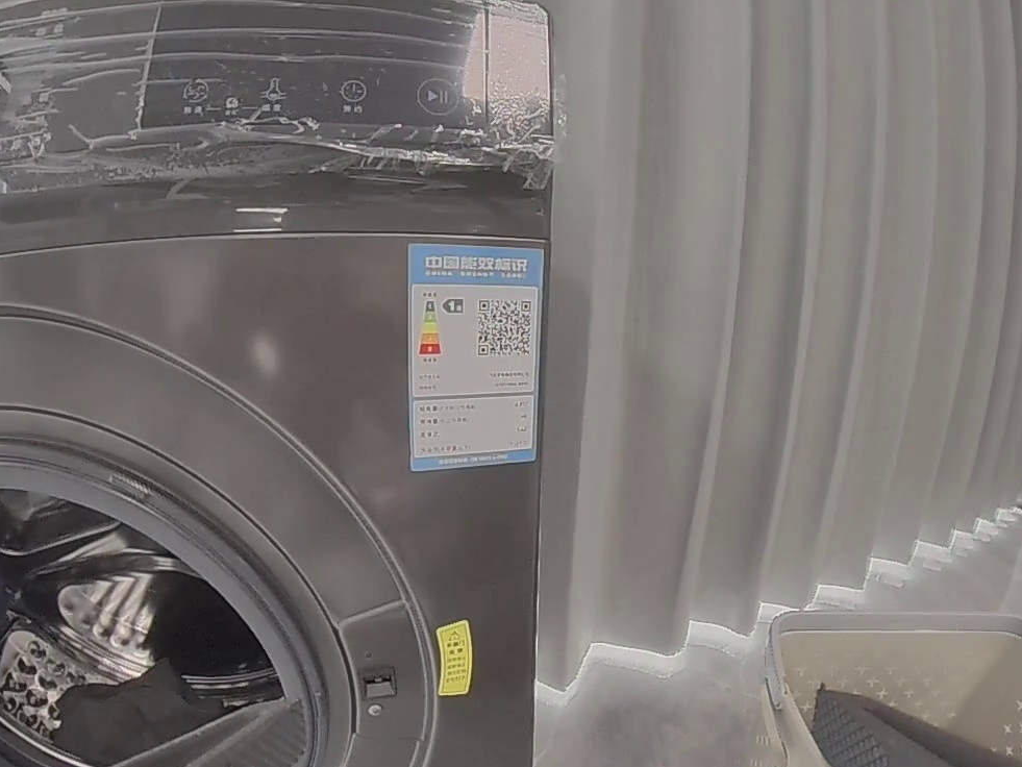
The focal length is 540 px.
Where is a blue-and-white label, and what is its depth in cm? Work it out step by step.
Pixel: (473, 354)
Endpoints: (476, 244), (476, 466)
Apparent span = 466 − 244 = 222 px
True span ≈ 11.0 cm
Depth = focal length × true span ÷ apparent span = 540 × 11.0 ÷ 222 = 26.8 cm
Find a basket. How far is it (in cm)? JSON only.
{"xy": [925, 634], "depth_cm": 55.3}
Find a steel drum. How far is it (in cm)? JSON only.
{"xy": [68, 610], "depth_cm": 47.2}
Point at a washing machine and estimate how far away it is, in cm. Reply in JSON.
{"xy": [175, 318], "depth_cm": 20.8}
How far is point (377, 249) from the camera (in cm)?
23.1
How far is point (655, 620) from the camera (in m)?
0.99
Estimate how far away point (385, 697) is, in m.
0.30
